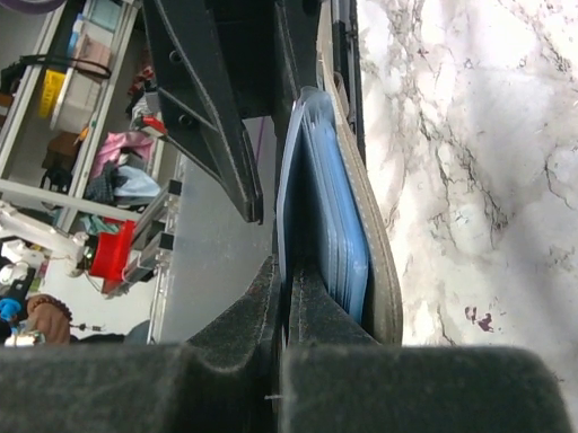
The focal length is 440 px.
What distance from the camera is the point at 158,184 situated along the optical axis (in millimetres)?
2231

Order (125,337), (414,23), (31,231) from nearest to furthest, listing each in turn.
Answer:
(414,23) → (31,231) → (125,337)

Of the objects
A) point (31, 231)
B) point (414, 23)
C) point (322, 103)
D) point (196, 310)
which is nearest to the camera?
point (322, 103)

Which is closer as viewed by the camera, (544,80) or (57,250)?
(544,80)

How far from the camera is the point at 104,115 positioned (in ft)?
7.295

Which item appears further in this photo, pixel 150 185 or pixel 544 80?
pixel 150 185

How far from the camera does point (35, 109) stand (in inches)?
86.47

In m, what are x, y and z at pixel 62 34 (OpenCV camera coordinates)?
(-1.194, -0.963, 2.359)

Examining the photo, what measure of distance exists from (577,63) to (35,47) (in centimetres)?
261.8

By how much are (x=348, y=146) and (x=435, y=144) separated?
21.2 cm

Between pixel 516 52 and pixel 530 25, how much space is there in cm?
1.8

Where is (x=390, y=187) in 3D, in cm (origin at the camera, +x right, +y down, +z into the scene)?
(8.0, -2.3, 34.6)

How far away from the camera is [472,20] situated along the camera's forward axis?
0.311m

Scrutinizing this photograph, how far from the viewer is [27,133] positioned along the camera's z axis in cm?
224.7

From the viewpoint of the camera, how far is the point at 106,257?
1.059 meters

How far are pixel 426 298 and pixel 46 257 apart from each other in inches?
40.95

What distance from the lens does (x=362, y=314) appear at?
10.9cm

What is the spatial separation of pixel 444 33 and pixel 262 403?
0.344m

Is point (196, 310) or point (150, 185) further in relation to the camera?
point (150, 185)

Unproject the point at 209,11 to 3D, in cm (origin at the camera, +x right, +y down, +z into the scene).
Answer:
(-2.9, -7.6, 16.3)

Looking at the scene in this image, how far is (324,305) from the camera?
0.100 metres

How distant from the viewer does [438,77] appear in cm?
32.8

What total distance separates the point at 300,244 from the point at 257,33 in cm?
11.2
